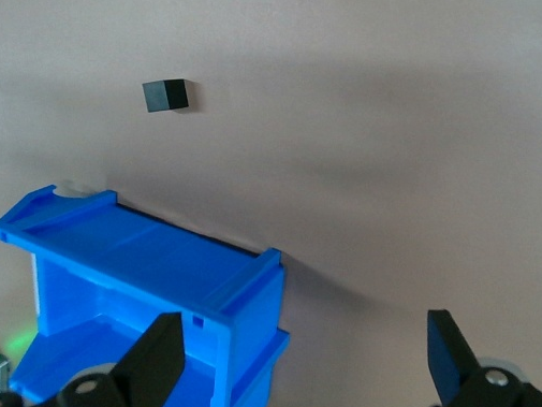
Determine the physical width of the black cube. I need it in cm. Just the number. 3.4
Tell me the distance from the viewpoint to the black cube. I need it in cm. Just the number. 47.7
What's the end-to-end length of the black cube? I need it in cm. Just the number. 5.0
